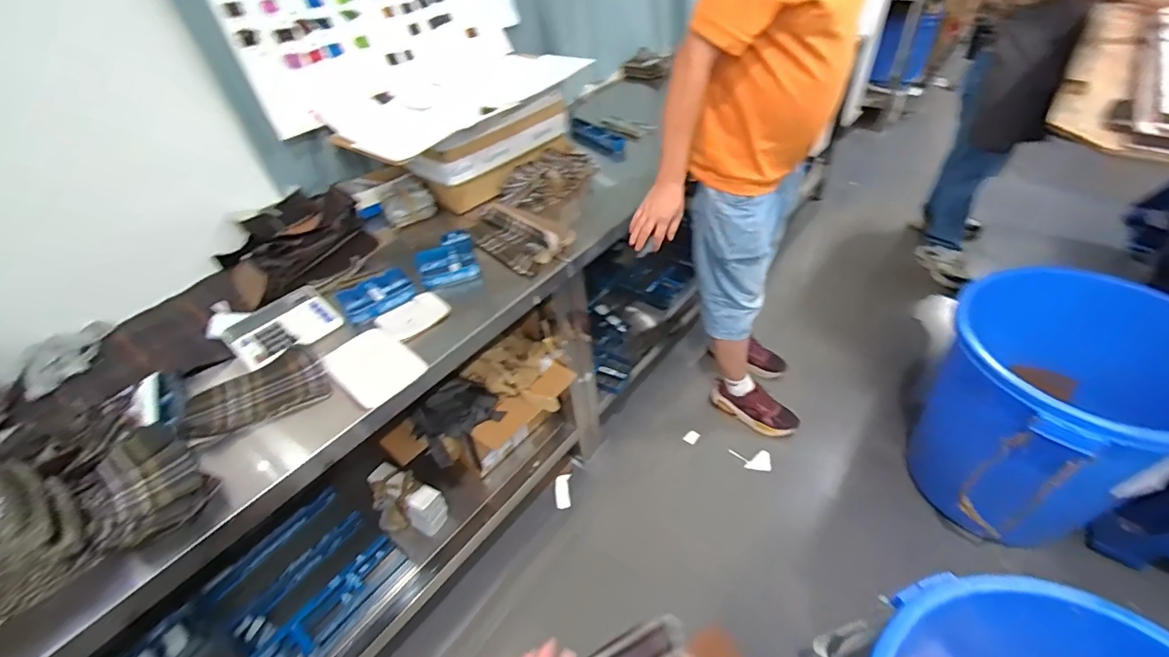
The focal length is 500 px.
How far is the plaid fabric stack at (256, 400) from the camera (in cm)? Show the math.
Endpoints: (179, 429), (324, 366)
True size ≈ 29.7 cm
Size in the image = √((324 − 179)² + (429 − 366)²) = 158 px
Depth = focal length × true size ÷ size in the image = 500 × 29.7 ÷ 158 = 94.0 cm
